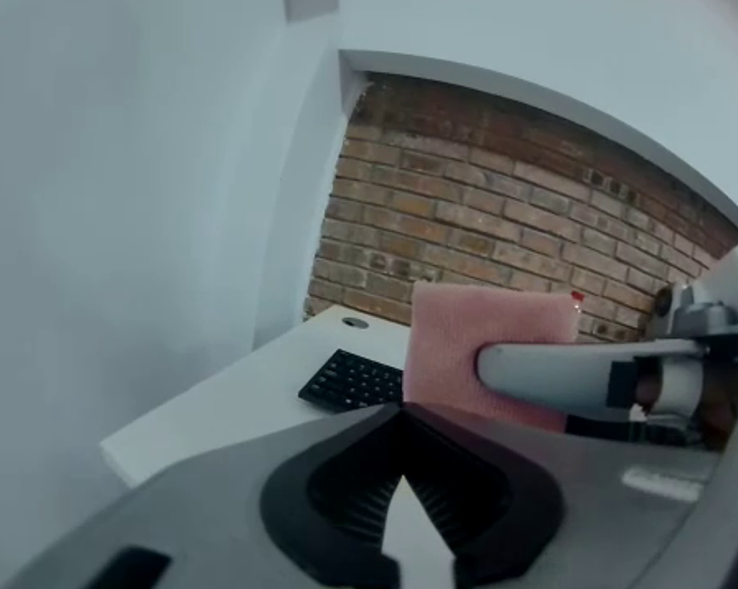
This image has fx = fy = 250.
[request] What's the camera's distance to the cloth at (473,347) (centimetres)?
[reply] Around 12.9 cm.
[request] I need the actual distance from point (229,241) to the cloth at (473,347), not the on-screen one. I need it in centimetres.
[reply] Around 59.0 cm.
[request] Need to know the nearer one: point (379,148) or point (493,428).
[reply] Point (493,428).
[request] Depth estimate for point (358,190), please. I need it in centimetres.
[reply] Around 65.8 cm.
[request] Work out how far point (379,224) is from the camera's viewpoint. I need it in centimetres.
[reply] Around 65.8 cm.
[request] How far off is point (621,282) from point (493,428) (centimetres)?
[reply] Around 81.7 cm.
